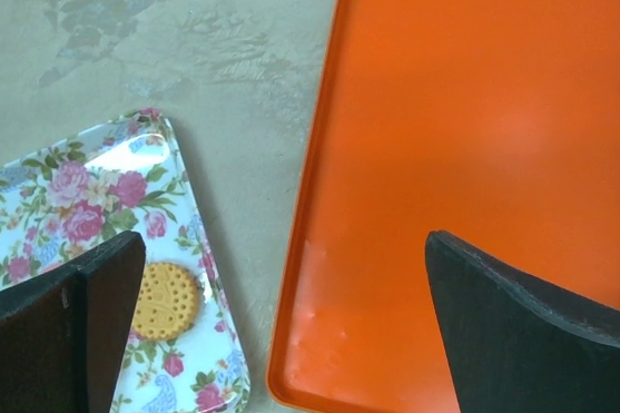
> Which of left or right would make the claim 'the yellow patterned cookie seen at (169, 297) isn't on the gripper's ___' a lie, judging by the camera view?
Left
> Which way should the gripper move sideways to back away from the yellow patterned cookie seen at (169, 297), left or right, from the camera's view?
Right
